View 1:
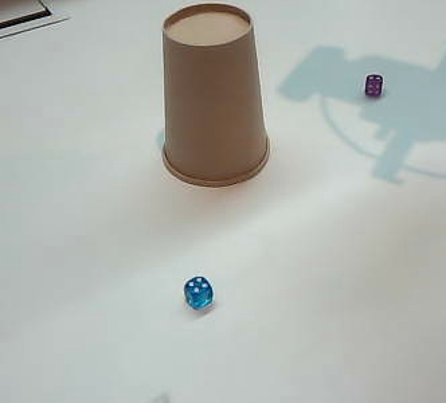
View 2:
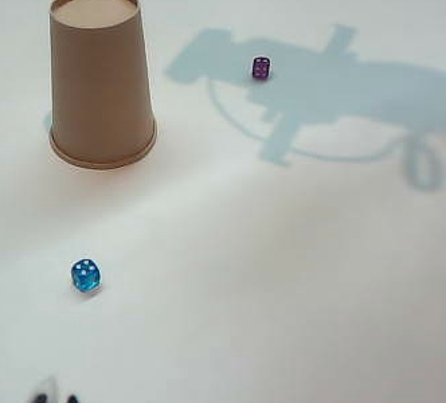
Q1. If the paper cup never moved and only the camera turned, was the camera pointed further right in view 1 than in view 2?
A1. No.

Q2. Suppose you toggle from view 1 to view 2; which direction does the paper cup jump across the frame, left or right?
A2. Left.

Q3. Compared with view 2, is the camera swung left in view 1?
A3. Yes.

